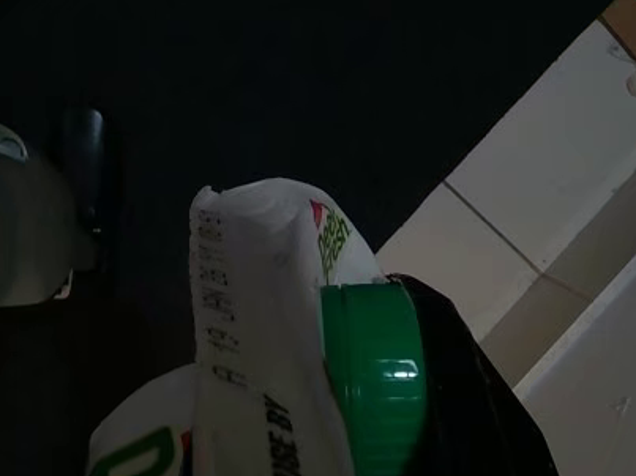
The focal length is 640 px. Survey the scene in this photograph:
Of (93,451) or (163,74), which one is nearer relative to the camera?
(93,451)

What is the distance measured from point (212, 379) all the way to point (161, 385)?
12 millimetres

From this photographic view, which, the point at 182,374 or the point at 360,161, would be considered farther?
the point at 360,161

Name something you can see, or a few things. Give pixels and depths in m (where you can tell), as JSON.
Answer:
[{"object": "white pouch", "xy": [258, 338]}, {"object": "green cap", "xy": [374, 380], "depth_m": 0.071}]

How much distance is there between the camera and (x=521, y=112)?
693 mm

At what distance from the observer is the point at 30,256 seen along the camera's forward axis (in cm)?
30.2

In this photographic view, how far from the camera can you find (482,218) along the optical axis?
709 mm

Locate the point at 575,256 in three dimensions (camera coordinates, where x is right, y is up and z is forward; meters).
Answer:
(0.280, -0.019, 0.711)

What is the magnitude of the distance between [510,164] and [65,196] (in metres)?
0.49

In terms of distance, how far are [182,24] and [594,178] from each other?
1.559 ft

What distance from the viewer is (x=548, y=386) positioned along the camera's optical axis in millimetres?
634

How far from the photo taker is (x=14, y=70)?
1.892 feet

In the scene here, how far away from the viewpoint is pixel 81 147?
1.956ft

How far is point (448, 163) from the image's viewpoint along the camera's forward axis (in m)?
0.69

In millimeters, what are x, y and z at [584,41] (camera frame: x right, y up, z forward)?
(289, 213, 689)

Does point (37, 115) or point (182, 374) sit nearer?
point (182, 374)

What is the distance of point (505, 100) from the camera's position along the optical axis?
27.01 inches

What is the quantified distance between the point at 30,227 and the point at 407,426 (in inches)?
10.76
